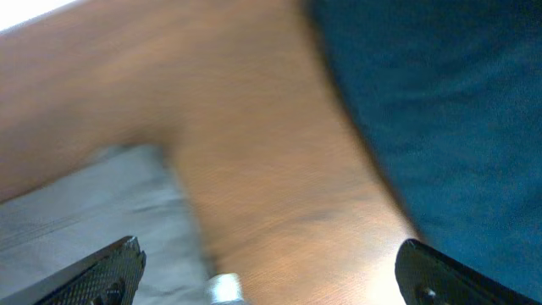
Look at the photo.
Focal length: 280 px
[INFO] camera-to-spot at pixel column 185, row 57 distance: 37.3 centimetres
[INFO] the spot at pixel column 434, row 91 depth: 31.1 centimetres
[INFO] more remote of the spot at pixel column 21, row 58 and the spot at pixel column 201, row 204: the spot at pixel column 21, row 58
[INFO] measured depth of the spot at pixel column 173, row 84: 36.4 centimetres
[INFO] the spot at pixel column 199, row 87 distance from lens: 36.0 centimetres
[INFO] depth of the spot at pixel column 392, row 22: 32.8 centimetres
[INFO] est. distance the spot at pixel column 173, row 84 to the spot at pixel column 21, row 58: 23.2 centimetres
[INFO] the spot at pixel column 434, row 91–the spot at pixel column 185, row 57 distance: 31.4 centimetres
